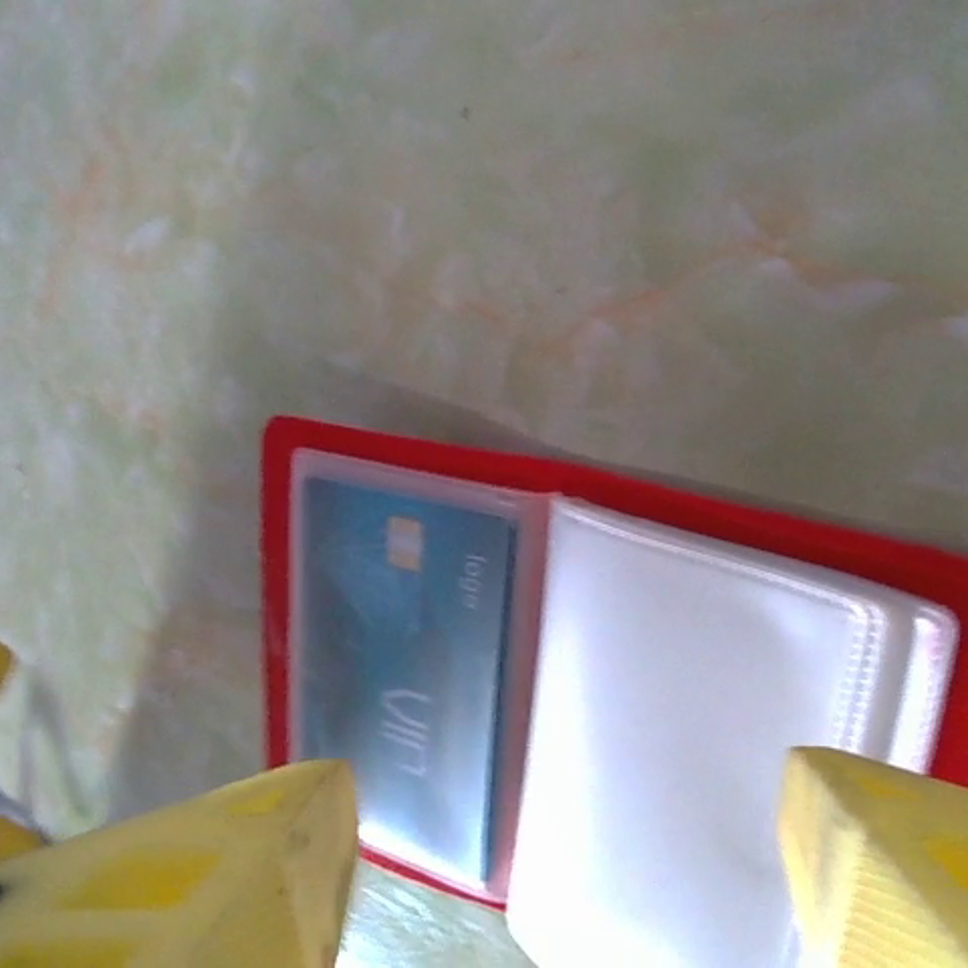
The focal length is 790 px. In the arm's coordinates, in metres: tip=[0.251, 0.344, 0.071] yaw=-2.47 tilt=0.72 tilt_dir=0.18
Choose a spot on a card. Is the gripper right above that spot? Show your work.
Card: at (408, 575)
Spot straight below the gripper: (746, 673)
Error right in the picture: about -0.073 m
Error up in the picture: about 0.009 m
Picture right, in the arm's axes = (cos(yaw), sin(yaw)) = (cos(-2.47), sin(-2.47)) = (-0.783, -0.622)
Picture up, in the arm's axes = (-sin(yaw), cos(yaw)) = (0.622, -0.783)
Move = error right * picture right + error up * picture up = -0.073 * (-0.783, -0.622) + 0.009 * (0.622, -0.783) = (0.063, 0.038) m
Target = tip + move = (0.251, 0.344) + (0.063, 0.038) = (0.314, 0.382) m
Distance to move = sqrt(0.063^2 + 0.038^2) = 0.074 m
Lined up (within 0.02 m)? 0.074 >= 0.02, so no
